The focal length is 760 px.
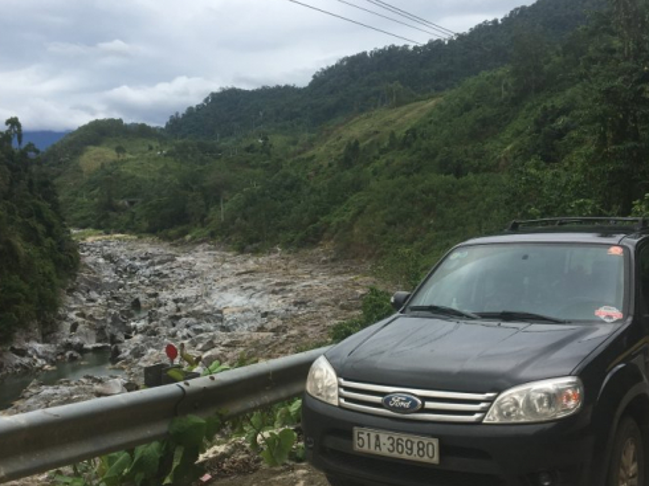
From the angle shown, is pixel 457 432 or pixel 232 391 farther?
pixel 232 391

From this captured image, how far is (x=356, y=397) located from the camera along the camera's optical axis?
12.8 feet

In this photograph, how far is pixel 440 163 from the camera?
69.3 meters

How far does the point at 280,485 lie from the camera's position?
490 centimetres

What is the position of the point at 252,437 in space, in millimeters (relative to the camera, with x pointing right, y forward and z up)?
(-534, 5586, -1446)

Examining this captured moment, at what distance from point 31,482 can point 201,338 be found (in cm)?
1814

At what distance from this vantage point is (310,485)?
486cm

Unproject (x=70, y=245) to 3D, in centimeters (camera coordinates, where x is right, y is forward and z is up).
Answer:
(-2214, 6763, -30)

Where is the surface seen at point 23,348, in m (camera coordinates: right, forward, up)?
(-15.86, 40.53, -5.62)

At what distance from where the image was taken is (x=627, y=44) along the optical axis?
2242 cm

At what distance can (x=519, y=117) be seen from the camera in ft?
240

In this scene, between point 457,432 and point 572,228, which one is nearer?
point 457,432

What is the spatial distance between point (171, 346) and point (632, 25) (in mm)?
23097

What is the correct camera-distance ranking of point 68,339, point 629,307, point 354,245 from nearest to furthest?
1. point 629,307
2. point 68,339
3. point 354,245

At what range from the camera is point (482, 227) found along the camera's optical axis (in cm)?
3024

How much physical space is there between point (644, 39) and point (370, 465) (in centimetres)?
2128

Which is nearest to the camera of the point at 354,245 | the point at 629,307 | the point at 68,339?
the point at 629,307

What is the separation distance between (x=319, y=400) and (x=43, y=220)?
67491 mm

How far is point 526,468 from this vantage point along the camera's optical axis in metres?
3.41

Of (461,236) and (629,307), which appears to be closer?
(629,307)

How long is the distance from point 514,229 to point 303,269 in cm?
4821

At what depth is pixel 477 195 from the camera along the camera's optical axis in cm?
5131

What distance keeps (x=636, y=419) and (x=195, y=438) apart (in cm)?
260
